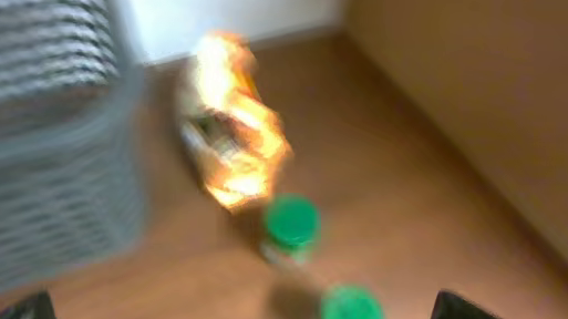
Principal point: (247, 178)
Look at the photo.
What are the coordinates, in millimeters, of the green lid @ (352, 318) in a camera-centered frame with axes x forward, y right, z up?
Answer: [371, 110, -146]
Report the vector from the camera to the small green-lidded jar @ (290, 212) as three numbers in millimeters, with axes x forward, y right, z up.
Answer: [438, 53, -41]
